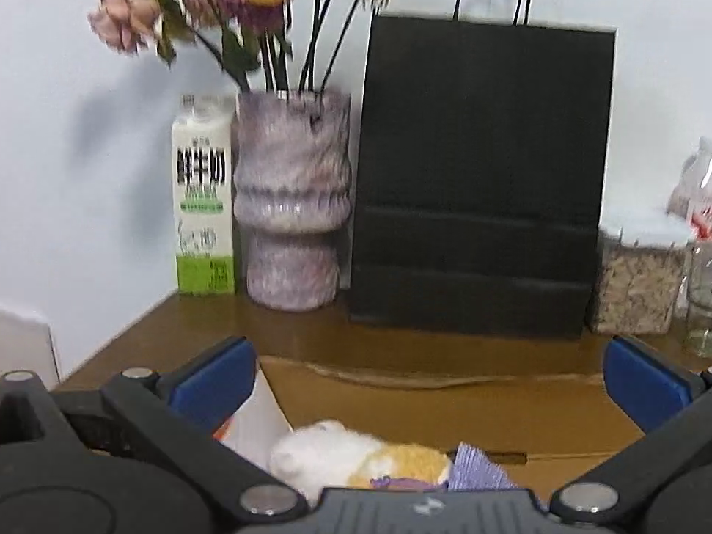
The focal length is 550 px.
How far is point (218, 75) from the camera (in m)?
0.654
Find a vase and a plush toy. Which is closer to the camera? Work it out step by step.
Vase: pixel (290, 139), depth ≈ 53.8 cm
Plush toy: pixel (318, 456), depth ≈ 28.2 cm
Comparison: 28.2 < 53.8
Closer to the camera: plush toy
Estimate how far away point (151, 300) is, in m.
0.727
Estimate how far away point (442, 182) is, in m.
0.549
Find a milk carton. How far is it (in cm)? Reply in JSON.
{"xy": [200, 135], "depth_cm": 57.2}
